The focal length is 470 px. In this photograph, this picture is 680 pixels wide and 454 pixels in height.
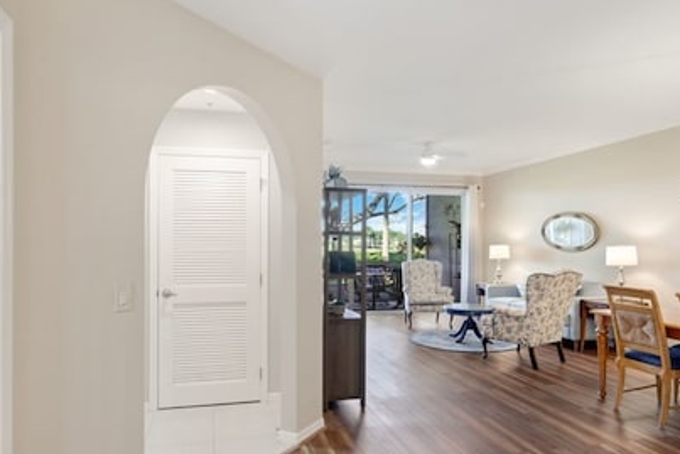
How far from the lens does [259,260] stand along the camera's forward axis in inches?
152

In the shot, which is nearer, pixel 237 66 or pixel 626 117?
pixel 237 66

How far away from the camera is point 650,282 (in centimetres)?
561

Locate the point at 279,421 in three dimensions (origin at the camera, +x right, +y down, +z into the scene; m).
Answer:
(-0.45, 1.41, 3.33)

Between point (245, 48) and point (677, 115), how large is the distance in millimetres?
4658

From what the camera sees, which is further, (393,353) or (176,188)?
(393,353)

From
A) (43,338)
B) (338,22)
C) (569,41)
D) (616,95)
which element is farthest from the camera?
(616,95)

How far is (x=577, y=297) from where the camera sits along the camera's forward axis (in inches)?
235

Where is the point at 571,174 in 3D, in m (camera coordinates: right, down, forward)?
(3.29, -0.73, 6.82)

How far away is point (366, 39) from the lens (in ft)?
10.1

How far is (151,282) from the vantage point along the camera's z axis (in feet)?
11.7

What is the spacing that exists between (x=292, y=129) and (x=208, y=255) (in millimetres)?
1303

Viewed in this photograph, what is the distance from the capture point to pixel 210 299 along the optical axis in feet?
12.2

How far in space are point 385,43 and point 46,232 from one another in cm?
235

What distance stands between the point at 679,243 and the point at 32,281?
19.8ft

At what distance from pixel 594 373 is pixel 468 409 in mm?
1947

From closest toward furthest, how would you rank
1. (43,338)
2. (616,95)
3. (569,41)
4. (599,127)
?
(43,338)
(569,41)
(616,95)
(599,127)

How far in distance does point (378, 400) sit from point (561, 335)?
2.55 meters

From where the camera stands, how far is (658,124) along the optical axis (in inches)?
212

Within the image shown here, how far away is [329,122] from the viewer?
5.22 metres

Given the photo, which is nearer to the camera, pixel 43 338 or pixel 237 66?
pixel 43 338

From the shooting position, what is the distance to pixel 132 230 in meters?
2.05

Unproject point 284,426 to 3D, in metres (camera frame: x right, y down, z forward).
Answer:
(-0.38, 1.34, 3.08)
